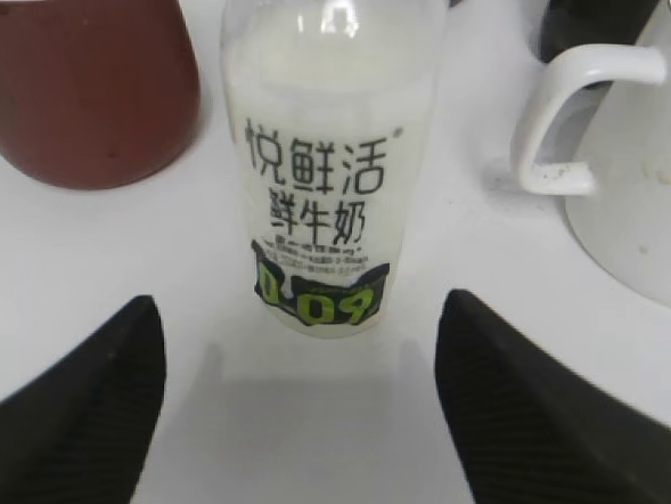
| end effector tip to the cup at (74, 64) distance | 5 inches |
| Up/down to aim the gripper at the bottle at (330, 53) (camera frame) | Up |
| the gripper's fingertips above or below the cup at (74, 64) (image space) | Below |
